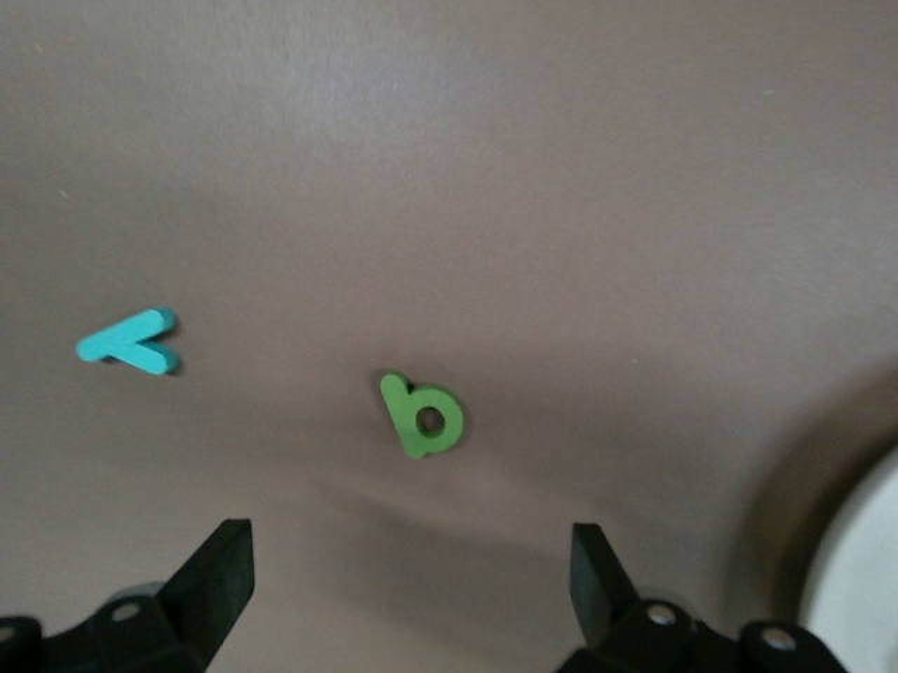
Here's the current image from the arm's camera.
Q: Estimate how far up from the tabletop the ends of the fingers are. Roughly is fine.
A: 4 cm
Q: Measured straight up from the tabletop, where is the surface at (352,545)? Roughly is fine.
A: 0 cm
